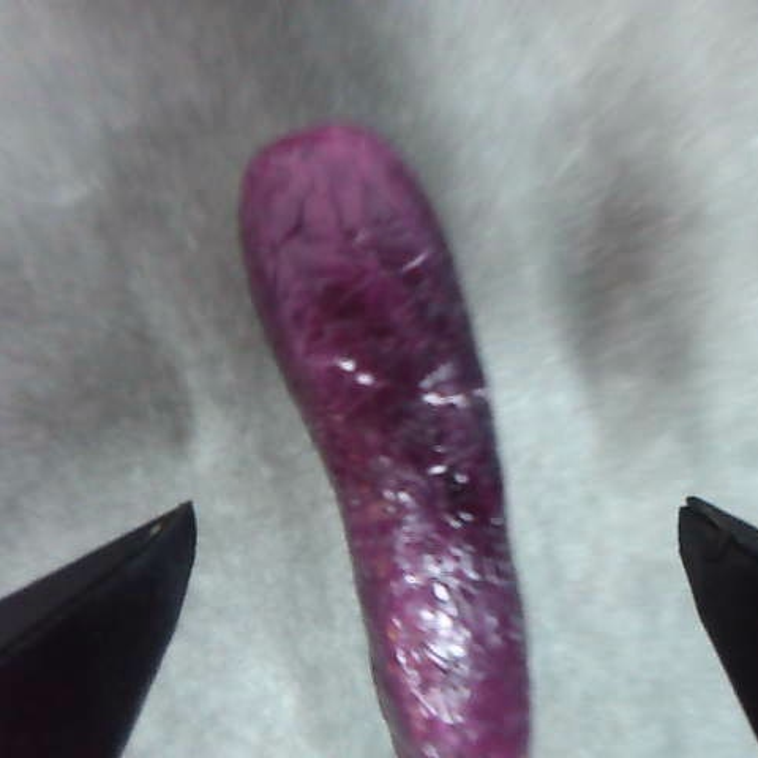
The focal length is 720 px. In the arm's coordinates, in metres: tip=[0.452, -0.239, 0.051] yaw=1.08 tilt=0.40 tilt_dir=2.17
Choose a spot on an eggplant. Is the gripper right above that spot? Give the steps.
Eggplant: at (398, 457)
Going straight down, the gripper lands at: (439, 524)
Error right in the picture: about -0.008 m
Error up in the picture: about 0.014 m
Picture right, in the arm's axes = (cos(yaw), sin(yaw)) = (cos(1.08), sin(1.08)) = (0.471, 0.882)
Picture up, in the arm's axes = (-sin(yaw), cos(yaw)) = (-0.882, 0.471)
Move = error right * picture right + error up * picture up = -0.008 * (0.471, 0.882) + 0.014 * (-0.882, 0.471) = (-0.016, 0.000) m
Target = tip + move = (0.452, -0.239) + (-0.016, 0.000) = (0.436, -0.239) m
Length of the move = sqrt((-0.016)^2 + 0.000^2) = 0.016 m
Lined up (within 0.02 m)? 0.016 < 0.02, so yes
